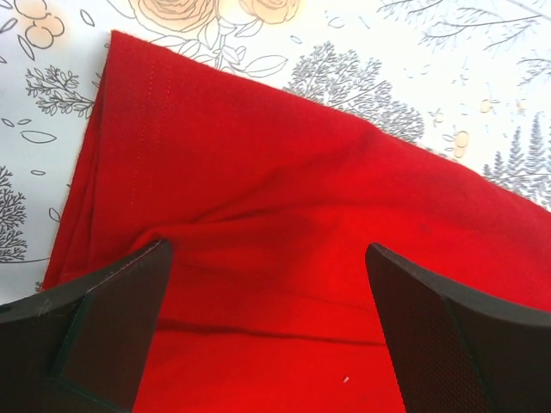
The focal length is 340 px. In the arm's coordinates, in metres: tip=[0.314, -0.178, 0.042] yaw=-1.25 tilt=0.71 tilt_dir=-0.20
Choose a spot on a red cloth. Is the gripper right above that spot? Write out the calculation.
Red cloth: pixel (270, 187)
Where the gripper would land: (249, 235)
Offset right in the picture ≈ 0.010 m
Offset up in the picture ≈ 0.024 m
Picture right, in the arm's axes = (cos(yaw), sin(yaw)) = (cos(-1.25), sin(-1.25)) = (0.315, -0.949)
Picture up, in the arm's axes = (-sin(yaw), cos(yaw)) = (0.949, 0.315)
Move = offset right × picture right + offset up × picture up = 0.010 × (0.315, -0.949) + 0.024 × (0.949, 0.315) = (0.026, -0.002) m
New position = tip + move = (0.314, -0.178) + (0.026, -0.002) = (0.340, -0.180) m
Distance to move = √(0.026² + (-0.002)²) = 0.026 m
Lined up (within 0.02 m)? 0.026 ≥ 0.02, so no
